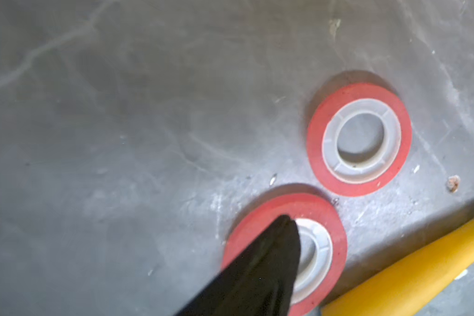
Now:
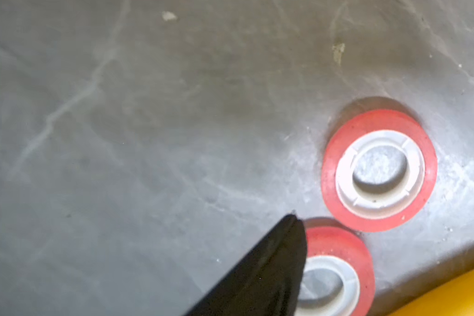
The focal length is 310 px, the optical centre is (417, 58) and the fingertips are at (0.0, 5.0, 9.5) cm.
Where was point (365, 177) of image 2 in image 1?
[346, 144]
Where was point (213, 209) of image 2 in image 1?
[194, 168]
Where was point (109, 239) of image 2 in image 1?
[70, 195]
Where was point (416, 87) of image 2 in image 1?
[397, 66]
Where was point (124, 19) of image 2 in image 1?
out of view
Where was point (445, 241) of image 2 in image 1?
[410, 214]
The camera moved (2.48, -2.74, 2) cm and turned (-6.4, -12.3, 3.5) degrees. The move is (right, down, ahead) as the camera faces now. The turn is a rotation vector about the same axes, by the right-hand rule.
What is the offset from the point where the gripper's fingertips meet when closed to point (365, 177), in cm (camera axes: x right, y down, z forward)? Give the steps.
Match in image 1: (346, 144)
Lens distortion: small
Corrected for the turn = (346, 144) rotated by (6.4, 12.3, -3.5) degrees = (419, 108)
Parallax in y = 108 - 177 = -69 px
Pixels from centre = 108 - 58 = 50 px
Depth = (focal length · move down - pixels from centre · move ahead) / parallax = (310 · (-2.74) - 50 · 2) / (-69) = (-849.4 - 100) / (-69) = -949.4 / (-69) = 13.8 cm
Right of the camera ≈ -2.3 cm
Down from the camera ≈ 5.0 cm
From the fingertips = (right, down, depth) - fingertips = (-2.3, 5.0, 13.8) - (0.0, 5.0, 9.5) = (-2.3, 0.0, 4.3) cm
Between the fingers? no
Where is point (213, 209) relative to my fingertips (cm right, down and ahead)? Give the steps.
Match in image 1: (194, 168)
Lens distortion: small
Corrected for the turn = (194, 168) rotated by (6.4, 12.3, -3.5) degrees = (293, 130)
Parallax in x = 293 - 213 = 80 px
Pixels from centre = 293 - 417 = -124 px
Depth = (focal length · move right - pixels from centre · move ahead) / parallax = (310 · 2.48 - (-124) · 2) / 80 = (768.8 - (-248)) / 80 = 1016.8 / 80 = 12.7 cm
Right of the camera ≈ -8.4 cm
Down from the camera ≈ 5.9 cm
From the fingertips = (right, down, depth) - fingertips = (-8.4, 5.9, 12.7) - (0.0, 5.0, 9.5) = (-8.4, 0.9, 3.2) cm
Between the fingers? no
